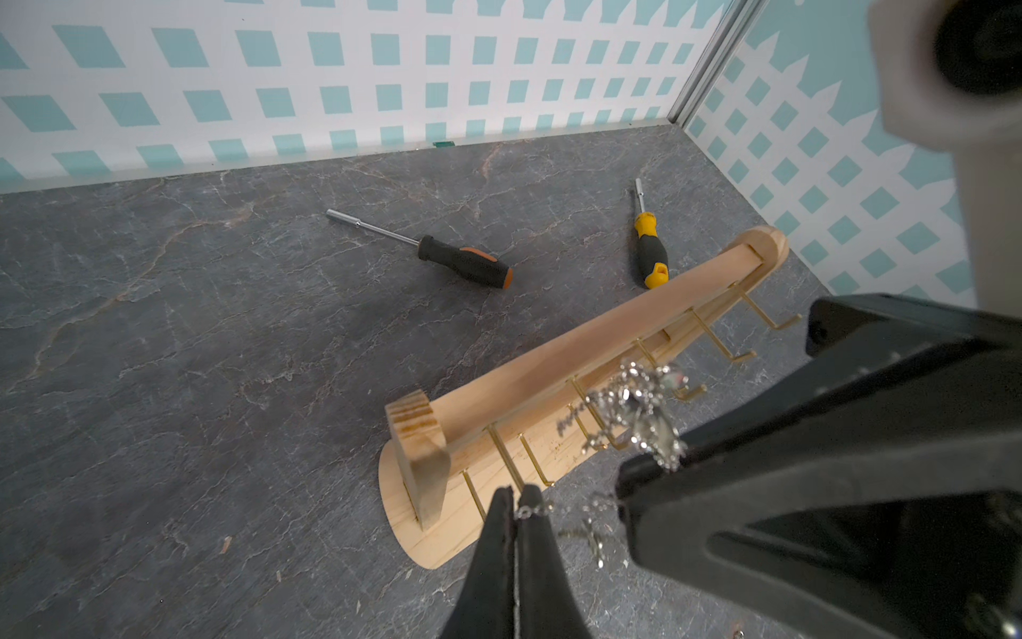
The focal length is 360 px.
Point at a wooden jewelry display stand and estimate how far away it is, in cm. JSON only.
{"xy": [434, 471], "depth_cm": 11.3}
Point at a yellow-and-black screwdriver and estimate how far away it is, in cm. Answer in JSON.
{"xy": [651, 247], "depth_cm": 43.4}
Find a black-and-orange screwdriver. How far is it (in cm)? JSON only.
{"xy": [470, 262], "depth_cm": 35.4}
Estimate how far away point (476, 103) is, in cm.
49.9
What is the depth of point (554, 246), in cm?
43.2
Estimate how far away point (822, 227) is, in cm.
56.0
